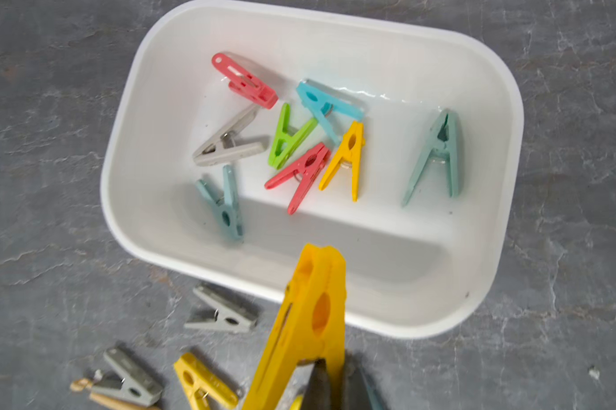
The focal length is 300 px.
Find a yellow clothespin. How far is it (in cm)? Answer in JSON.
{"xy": [303, 332], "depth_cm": 7.7}
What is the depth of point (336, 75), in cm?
22.8
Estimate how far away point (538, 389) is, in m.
0.203
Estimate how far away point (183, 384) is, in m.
0.228
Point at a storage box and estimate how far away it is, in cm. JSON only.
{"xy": [138, 87], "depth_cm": 20.0}
